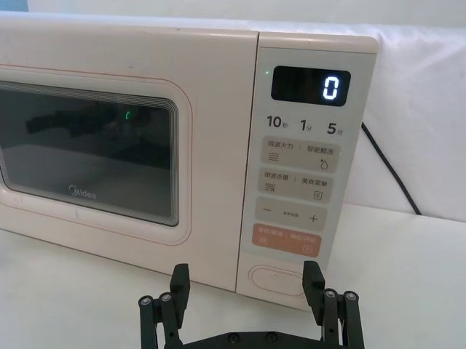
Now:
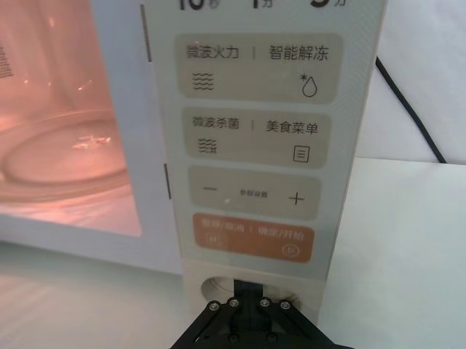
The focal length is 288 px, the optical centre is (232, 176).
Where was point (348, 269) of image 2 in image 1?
[340, 280]
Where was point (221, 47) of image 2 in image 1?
[285, 143]
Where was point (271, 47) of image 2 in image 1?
[308, 146]
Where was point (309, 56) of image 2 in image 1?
[325, 152]
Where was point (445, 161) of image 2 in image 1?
[420, 213]
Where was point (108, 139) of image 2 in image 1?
hidden
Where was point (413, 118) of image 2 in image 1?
[395, 177]
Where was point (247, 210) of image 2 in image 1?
[285, 223]
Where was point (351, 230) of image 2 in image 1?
[344, 255]
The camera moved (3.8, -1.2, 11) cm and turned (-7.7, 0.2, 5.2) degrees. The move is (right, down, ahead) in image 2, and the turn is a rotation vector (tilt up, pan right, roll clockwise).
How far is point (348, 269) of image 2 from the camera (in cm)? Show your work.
Match in image 1: (340, 280)
Lens distortion: small
With the camera's turn undone = (340, 280) rotated by (7.7, -0.2, -5.2) degrees = (342, 228)
Disparity in y = 228 - 269 = -41 px
Pixels from centre = 228 - 176 = 52 px
Depth = (focal length * move down - pixels from centre * move ahead) / disparity = (288 * (-1.2) - 52 * 11) / (-41) = (-345.6 - 572) / (-41) = -917.6 / (-41) = 22.4 cm
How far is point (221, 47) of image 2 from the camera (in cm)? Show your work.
Match in image 1: (285, 143)
Lens distortion: small
With the camera's turn undone = (285, 143) rotated by (7.7, -0.2, -5.2) degrees = (280, 98)
Disparity in x = 280 - 221 = 59 px
Pixels from centre = 280 - 232 = 48 px
Depth = (focal length * move right - pixels from centre * move ahead) / disparity = (288 * 3.8 - 48 * 11) / 59 = (1094.4 - 528) / 59 = 566.4 / 59 = 9.6 cm
